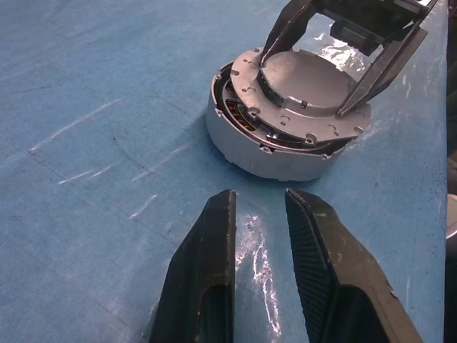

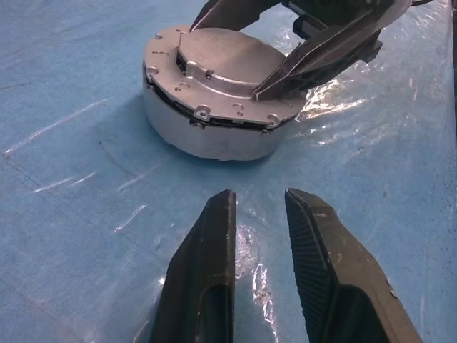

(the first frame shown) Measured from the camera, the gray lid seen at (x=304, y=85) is 163 mm away.
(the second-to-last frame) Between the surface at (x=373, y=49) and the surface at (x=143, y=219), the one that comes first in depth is the surface at (x=143, y=219).
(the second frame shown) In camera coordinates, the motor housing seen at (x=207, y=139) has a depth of 140 mm.
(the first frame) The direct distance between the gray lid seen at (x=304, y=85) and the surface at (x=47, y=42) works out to 191 mm.
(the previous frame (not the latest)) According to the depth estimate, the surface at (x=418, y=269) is 168 mm from the camera.
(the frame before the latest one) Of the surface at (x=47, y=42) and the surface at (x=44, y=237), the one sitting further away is the surface at (x=47, y=42).
